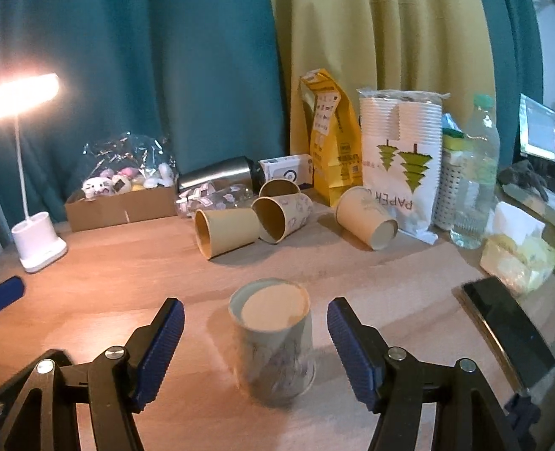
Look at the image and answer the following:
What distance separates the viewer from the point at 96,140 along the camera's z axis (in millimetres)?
458

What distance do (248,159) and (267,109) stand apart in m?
0.12

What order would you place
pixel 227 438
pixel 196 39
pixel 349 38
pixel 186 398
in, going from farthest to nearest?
1. pixel 349 38
2. pixel 196 39
3. pixel 186 398
4. pixel 227 438

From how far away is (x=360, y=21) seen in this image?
0.46m

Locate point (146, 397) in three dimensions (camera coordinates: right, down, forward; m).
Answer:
(-0.041, 0.055, 0.062)

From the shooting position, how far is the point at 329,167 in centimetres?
47.3

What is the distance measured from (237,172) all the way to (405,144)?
1.060 ft

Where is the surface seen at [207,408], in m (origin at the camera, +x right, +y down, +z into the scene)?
(-0.053, 0.146, 0.165)

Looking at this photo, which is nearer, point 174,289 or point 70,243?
point 174,289

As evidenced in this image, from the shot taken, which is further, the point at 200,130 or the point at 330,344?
the point at 200,130

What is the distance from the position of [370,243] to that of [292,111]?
0.34 metres

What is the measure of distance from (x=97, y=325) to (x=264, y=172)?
428 mm

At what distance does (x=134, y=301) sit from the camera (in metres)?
0.28

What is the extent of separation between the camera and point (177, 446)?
0.13 m

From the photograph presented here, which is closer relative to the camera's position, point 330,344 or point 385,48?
point 330,344

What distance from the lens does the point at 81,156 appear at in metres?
0.46

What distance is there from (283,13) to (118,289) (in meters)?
0.61

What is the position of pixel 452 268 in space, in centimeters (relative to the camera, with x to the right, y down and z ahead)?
(24.8, 5.8, 30.3)

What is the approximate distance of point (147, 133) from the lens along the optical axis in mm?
514

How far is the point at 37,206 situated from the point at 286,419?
68.1 centimetres

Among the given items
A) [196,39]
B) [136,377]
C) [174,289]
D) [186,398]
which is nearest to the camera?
[136,377]

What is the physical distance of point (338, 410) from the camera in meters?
0.16

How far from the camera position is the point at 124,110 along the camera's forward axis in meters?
0.47
